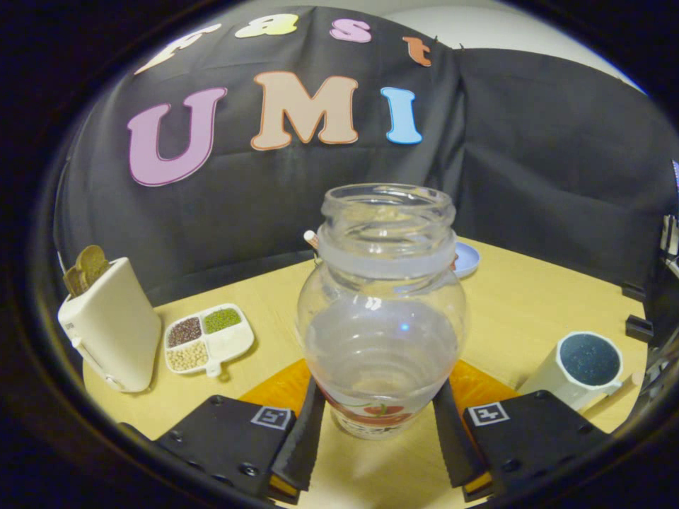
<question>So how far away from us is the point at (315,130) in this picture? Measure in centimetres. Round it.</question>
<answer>Around 59 centimetres.</answer>
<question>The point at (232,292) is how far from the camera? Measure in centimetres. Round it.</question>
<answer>42 centimetres from the camera.</answer>
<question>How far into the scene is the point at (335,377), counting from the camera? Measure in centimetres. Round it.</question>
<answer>Estimated at 8 centimetres.</answer>
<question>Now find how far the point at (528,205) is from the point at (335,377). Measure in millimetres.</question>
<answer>Roughly 1142 millimetres in a straight line.</answer>
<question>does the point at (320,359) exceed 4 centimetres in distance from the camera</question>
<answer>Yes</answer>
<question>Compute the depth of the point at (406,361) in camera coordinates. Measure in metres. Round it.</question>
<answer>Depth: 0.07 metres.</answer>
